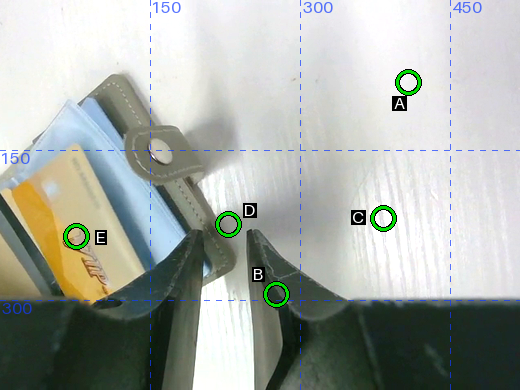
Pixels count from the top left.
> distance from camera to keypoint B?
7.9 cm
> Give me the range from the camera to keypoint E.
15.8 cm
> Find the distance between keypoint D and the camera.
15.5 cm
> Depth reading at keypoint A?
13.6 cm
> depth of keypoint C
14.3 cm
